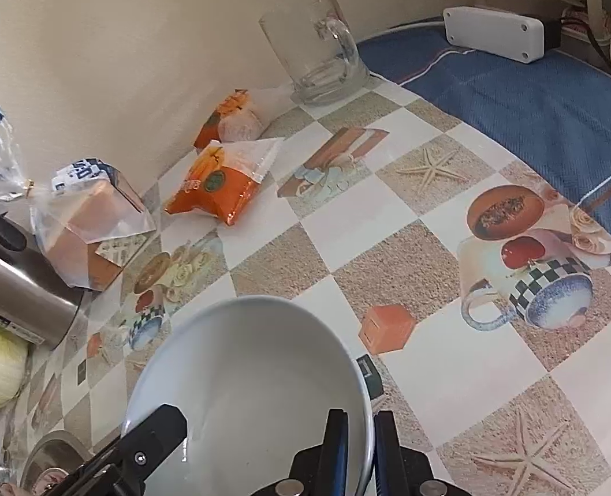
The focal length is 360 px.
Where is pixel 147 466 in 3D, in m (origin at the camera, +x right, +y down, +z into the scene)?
(-0.064, 0.078, 0.107)

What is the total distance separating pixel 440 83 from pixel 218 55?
276mm

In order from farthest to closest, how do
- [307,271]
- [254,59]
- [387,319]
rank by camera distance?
1. [254,59]
2. [307,271]
3. [387,319]

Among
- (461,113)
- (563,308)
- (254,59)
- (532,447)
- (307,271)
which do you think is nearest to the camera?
(532,447)

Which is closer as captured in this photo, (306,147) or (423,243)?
(423,243)

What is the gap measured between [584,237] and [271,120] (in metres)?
0.330

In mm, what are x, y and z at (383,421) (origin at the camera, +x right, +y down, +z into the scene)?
(23, 52, 96)

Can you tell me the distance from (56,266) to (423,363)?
360mm

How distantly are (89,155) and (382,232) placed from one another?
0.412 metres

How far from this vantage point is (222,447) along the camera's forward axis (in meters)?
0.137

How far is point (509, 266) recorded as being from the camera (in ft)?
0.558

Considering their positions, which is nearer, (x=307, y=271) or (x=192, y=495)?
(x=192, y=495)

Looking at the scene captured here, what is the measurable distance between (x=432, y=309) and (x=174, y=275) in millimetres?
227

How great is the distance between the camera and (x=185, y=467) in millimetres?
131

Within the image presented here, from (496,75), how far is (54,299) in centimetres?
55.1

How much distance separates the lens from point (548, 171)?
0.193m

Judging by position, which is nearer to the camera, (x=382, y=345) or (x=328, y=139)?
(x=382, y=345)

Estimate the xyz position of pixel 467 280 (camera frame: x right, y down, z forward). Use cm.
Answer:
(8.7, 1.5, 17.7)

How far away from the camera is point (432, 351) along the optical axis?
164mm

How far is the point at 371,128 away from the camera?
0.298 meters

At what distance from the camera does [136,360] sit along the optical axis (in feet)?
0.896

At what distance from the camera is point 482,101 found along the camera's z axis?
259mm

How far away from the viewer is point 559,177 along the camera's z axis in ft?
0.609
